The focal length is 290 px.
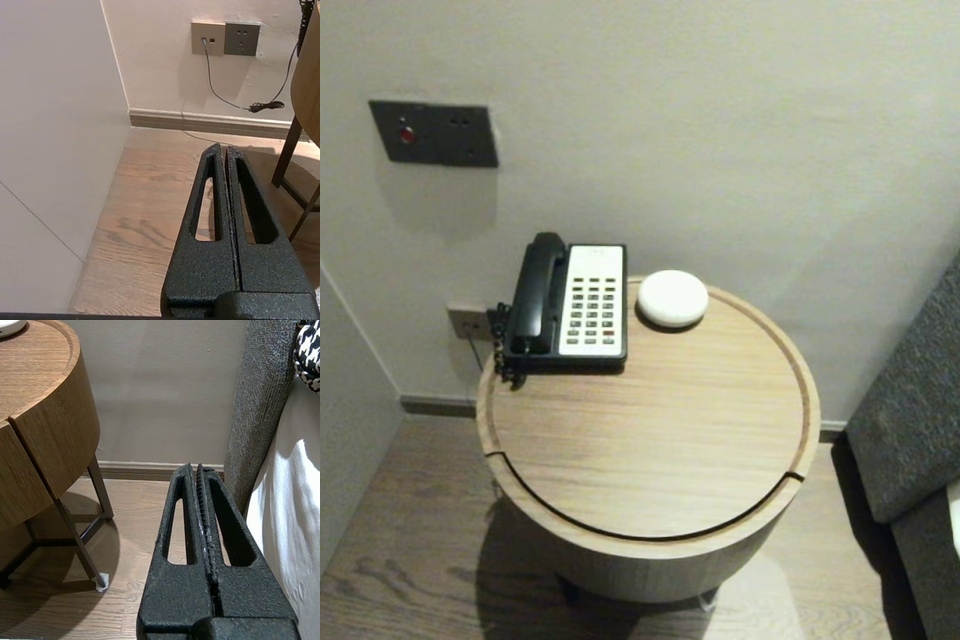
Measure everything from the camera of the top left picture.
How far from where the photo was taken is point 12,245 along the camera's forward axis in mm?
410

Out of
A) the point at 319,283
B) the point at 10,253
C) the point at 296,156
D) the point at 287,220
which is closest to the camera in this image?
the point at 10,253

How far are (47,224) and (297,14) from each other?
739 mm

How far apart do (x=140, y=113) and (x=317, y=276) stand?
2.622ft

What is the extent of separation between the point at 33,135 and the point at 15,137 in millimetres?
53

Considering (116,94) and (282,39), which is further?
(116,94)

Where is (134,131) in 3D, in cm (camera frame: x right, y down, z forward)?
(-9.6, -11.1, 115.6)

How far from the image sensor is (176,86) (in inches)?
38.18

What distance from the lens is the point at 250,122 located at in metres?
1.01

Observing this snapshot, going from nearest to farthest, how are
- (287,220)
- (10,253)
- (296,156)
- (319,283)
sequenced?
(10,253) → (319,283) → (287,220) → (296,156)

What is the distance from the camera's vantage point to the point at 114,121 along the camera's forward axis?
0.94 meters

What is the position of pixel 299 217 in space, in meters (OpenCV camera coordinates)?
(0.431, 0.179, 0.842)

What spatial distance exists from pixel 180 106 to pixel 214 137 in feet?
0.59

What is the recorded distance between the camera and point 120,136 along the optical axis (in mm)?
1031

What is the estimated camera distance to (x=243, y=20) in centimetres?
73.9

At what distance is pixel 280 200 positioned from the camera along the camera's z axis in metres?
0.89

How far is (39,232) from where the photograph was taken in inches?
19.06

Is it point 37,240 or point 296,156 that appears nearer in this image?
point 37,240

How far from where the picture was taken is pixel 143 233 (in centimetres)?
88.7

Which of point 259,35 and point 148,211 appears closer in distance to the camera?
point 259,35

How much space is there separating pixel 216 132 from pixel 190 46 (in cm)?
35.9

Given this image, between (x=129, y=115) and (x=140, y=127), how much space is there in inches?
2.60

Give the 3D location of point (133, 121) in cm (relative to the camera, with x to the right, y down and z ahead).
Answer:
(-10.1, -14.9, 116.0)
